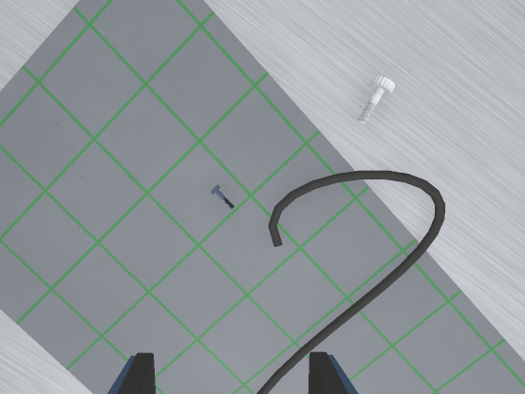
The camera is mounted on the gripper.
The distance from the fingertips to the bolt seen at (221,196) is 12.5 centimeters.
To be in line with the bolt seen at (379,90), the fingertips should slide 9.5 centimeters right.
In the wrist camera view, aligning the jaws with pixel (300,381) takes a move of 5.4 centimeters right and 7.5 centimeters down.
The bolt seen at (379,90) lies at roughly 22.0 centimeters from the camera.
